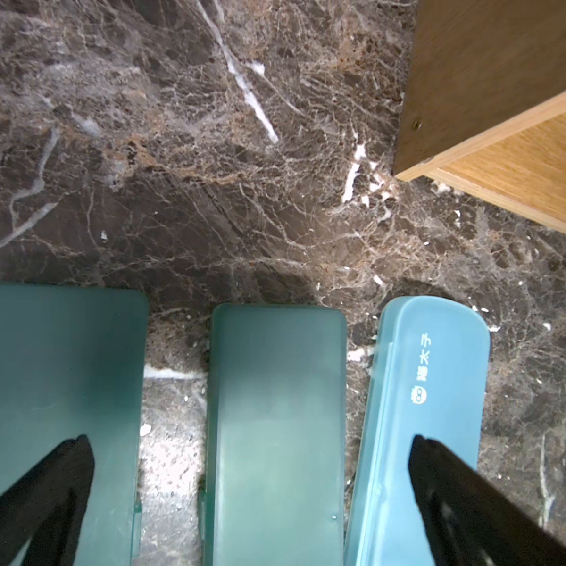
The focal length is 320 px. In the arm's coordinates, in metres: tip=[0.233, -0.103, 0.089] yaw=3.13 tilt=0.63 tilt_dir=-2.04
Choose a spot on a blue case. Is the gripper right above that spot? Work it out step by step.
Blue case: pixel (429, 372)
Where the gripper would land: (222, 402)
Gap right in the image ≈ 0.124 m
Gap up in the image ≈ 0.004 m
Image right, in the arm's axes = (cos(yaw), sin(yaw)) = (cos(3.13), sin(3.13)) = (-1.000, 0.012)
Image up, in the arm's axes = (-sin(yaw), cos(yaw)) = (-0.012, -1.000)
Move = gap right × image right + gap up × image up = 0.124 × (-1.000, 0.012) + 0.004 × (-0.012, -1.000) = (-0.124, -0.003) m
Goal = tip + move = (0.233, -0.103) + (-0.124, -0.003) = (0.109, -0.106) m
Length of the move = √((-0.124)² + (-0.003)²) = 0.124 m
Lined up (within 0.02 m)? 0.124 ≥ 0.02, so no
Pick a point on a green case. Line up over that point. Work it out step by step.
Green case: pixel (49, 358)
Where the gripper would land: (222, 402)
Gap right in the image ≈ -0.070 m
Gap up in the image ≈ 0.022 m
Image right, in the arm's axes = (cos(yaw), sin(yaw)) = (cos(3.13), sin(3.13)) = (-1.000, 0.012)
Image up, in the arm's axes = (-sin(yaw), cos(yaw)) = (-0.012, -1.000)
Move = gap right × image right + gap up × image up = -0.070 × (-1.000, 0.012) + 0.022 × (-0.012, -1.000) = (0.070, -0.023) m
Goal = tip + move = (0.233, -0.103) + (0.070, -0.023) = (0.303, -0.126) m
Length of the move = √(0.070² + (-0.023)²) = 0.074 m
Lined up already (within 0.02 m)? 0.074 ≥ 0.02, so no
